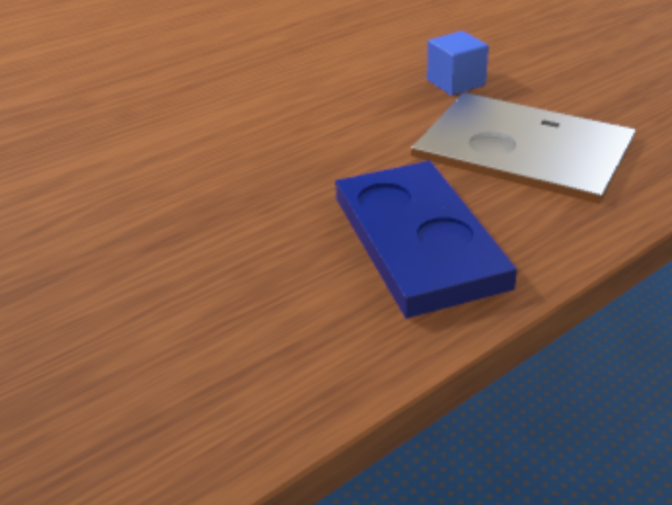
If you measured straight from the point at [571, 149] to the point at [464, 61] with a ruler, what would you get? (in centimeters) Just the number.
13.2
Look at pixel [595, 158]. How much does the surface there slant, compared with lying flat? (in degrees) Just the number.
0
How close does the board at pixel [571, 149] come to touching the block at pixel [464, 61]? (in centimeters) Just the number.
1.1
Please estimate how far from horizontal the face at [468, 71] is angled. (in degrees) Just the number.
90
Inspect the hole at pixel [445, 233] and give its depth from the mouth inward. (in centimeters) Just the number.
0.3
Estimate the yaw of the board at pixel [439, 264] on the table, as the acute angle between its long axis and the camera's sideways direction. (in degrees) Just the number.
72
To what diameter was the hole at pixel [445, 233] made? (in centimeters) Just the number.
3.6
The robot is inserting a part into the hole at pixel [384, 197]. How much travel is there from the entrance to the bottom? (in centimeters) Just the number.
0.4
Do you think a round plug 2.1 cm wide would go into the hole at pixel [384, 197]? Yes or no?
yes
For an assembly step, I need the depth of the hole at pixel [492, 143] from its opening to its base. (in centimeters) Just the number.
0.4
